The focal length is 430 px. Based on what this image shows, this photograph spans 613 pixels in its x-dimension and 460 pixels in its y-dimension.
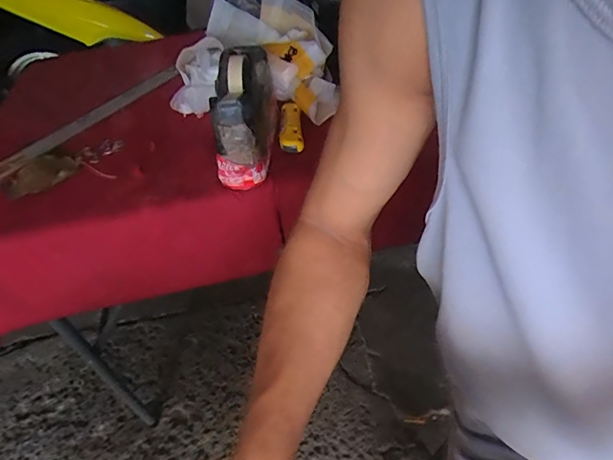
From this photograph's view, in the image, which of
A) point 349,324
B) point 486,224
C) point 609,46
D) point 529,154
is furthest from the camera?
point 349,324

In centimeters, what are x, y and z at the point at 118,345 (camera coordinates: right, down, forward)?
(-56.3, 34.5, 129.2)

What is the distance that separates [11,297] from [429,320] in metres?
0.981

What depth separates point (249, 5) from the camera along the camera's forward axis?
0.763 meters

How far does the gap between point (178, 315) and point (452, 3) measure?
1290 millimetres

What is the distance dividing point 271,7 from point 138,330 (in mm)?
1018

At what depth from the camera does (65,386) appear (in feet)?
4.057

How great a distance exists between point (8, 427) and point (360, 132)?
136.6 cm

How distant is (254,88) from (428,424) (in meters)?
0.906

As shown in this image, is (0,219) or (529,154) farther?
(0,219)

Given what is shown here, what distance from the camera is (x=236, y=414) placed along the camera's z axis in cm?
112.3

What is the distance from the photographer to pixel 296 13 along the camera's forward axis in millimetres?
721

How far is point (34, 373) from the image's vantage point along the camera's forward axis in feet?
4.196

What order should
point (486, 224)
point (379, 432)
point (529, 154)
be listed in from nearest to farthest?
point (529, 154)
point (486, 224)
point (379, 432)

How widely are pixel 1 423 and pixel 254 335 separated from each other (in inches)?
28.35

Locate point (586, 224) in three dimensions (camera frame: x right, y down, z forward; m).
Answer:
(0.130, -0.002, 0.201)

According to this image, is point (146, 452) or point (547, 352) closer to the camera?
point (547, 352)

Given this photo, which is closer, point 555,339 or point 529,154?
point 529,154

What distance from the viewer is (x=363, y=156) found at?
0.923 feet

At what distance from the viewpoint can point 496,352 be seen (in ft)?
0.906

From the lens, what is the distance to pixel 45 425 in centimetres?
115.7

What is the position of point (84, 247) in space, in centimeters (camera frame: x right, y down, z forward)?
(-28.6, 2.3, 55.8)

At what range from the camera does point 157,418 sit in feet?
3.702
